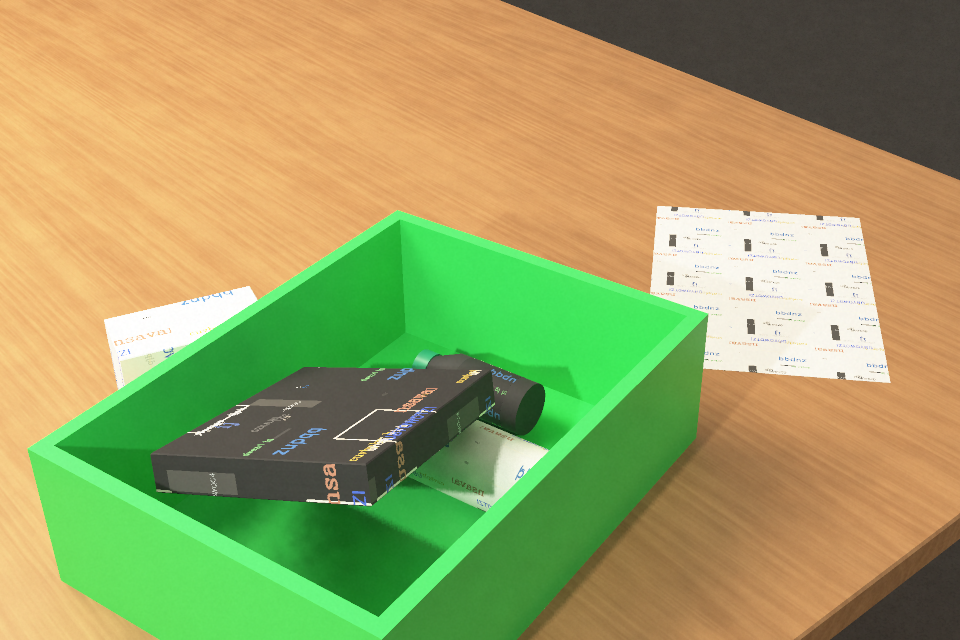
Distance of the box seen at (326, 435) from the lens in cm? 85.6 cm
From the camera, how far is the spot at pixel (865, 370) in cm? 113.6 cm
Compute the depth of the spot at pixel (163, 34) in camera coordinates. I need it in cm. 183.8 cm
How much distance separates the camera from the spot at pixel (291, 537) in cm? 96.2 cm
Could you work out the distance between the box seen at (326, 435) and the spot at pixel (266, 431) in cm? 4.8 cm
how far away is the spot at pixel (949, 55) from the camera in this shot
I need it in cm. 375.2 cm
